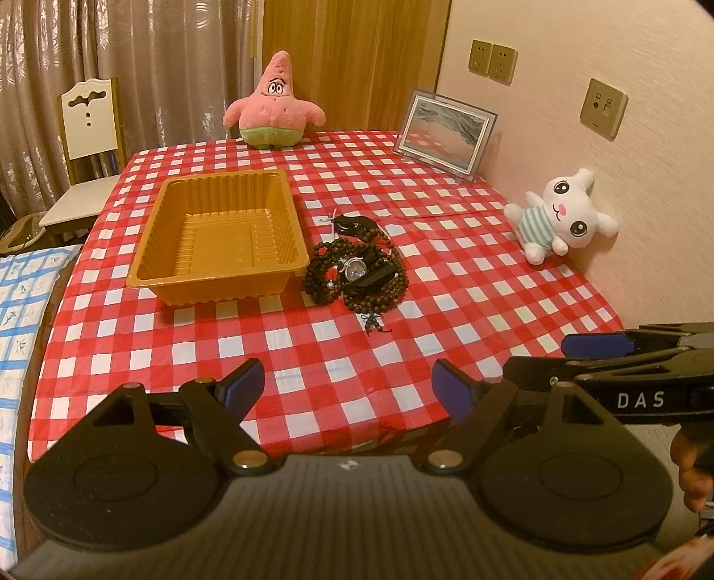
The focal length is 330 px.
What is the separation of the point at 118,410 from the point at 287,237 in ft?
1.22

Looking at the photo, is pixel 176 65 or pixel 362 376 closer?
pixel 362 376

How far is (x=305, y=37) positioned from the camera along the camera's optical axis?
0.67 meters

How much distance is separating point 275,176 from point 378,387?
0.38m

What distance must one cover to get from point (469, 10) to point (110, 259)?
99.5 centimetres

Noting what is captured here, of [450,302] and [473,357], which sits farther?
[450,302]

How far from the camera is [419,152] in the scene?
74.8cm

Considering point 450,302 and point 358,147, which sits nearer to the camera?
point 450,302

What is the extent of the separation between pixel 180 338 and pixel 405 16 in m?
0.92

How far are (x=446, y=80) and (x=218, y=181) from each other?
0.71 m

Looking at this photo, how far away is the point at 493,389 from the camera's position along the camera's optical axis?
0.09 m

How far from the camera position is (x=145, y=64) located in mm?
1131

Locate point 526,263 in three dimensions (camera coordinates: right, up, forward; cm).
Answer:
(30.3, 3.2, 51.1)

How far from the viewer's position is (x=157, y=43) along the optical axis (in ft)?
3.54

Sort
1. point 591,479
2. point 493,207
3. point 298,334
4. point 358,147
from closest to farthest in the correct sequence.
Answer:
point 591,479, point 298,334, point 493,207, point 358,147

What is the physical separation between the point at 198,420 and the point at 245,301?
34.4cm

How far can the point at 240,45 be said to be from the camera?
124.1 cm

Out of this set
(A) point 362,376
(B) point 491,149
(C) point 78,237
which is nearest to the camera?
(A) point 362,376

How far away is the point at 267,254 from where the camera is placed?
0.47 m

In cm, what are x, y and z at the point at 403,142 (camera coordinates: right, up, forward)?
(13.4, 34.5, 76.2)

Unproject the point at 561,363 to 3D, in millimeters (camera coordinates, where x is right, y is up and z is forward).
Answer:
(112, -43, 146)

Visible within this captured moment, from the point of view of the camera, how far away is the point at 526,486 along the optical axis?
1.83 inches

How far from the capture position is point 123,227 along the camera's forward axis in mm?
488
